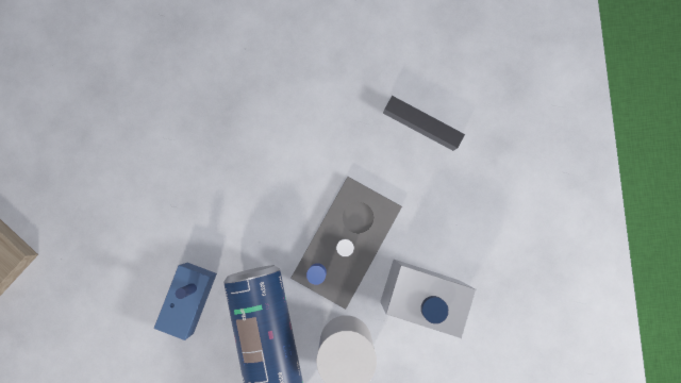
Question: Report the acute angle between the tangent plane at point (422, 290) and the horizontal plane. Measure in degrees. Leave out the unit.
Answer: 1

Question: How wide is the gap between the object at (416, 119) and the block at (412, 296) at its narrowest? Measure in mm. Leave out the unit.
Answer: 123

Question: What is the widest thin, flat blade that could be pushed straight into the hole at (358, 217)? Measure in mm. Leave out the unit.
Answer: 31

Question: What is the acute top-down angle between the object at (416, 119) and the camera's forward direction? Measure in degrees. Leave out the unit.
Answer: 60

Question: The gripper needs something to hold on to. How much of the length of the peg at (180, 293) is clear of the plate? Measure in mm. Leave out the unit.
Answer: 28

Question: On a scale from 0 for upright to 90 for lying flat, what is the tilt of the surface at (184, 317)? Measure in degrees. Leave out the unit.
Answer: 90

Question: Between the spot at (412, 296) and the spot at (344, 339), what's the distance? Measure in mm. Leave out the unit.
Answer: 70

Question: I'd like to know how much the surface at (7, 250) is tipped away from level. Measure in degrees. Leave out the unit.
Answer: 0

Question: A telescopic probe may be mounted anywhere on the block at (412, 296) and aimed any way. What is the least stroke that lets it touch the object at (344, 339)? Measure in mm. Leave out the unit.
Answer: 26

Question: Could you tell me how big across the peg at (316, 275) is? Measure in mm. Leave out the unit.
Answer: 18

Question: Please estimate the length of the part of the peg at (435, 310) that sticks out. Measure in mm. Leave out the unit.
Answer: 8

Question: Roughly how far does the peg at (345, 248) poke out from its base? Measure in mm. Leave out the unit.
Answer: 11

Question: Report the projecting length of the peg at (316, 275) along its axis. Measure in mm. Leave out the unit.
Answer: 23

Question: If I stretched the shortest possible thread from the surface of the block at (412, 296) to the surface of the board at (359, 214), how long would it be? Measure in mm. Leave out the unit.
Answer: 18

